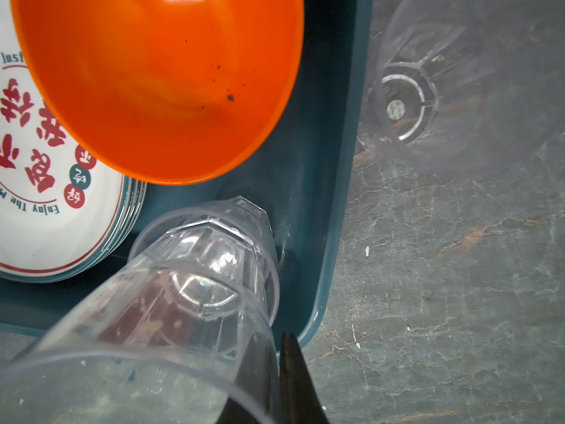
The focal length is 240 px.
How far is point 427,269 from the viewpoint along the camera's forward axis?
8.52 inches

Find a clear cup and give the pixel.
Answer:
(254, 227)

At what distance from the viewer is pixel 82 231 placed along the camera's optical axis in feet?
0.588

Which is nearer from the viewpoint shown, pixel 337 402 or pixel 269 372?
pixel 269 372

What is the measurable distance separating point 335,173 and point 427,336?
0.192 m

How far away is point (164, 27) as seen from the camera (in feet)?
0.380

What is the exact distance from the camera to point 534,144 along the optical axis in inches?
7.63

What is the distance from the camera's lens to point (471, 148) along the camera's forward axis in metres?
0.195

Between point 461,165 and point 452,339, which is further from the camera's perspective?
point 452,339

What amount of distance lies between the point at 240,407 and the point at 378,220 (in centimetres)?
18.0

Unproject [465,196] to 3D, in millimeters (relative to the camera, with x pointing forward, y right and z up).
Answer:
(203, 150, 12)

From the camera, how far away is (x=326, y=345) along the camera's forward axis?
0.235 metres

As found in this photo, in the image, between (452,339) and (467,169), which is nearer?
(467,169)

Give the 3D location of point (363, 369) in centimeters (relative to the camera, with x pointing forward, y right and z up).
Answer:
(23.9, 7.9, -14.4)

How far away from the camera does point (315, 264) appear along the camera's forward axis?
0.512ft

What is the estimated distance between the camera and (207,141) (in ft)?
0.382

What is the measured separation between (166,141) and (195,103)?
3.2 cm

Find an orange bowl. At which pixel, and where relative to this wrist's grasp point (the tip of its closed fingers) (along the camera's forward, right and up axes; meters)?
(158, 83), offset (0.027, -0.059, 0.113)

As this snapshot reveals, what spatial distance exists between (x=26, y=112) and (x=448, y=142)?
326 mm
